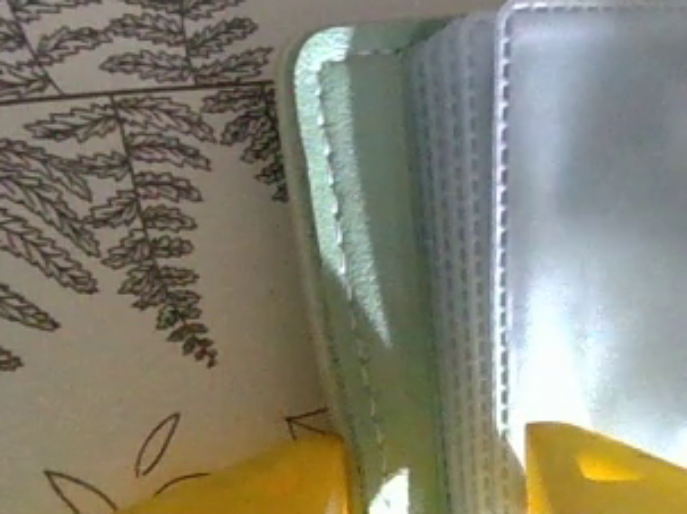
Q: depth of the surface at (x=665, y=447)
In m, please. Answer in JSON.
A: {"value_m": 0.107}
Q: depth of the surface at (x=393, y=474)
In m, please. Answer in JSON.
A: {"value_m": 0.096}
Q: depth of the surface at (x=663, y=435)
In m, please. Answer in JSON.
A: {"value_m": 0.107}
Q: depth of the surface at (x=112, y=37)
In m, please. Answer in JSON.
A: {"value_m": 0.087}
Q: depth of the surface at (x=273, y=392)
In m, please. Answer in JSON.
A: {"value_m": 0.098}
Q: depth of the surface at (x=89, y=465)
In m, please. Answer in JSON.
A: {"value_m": 0.092}
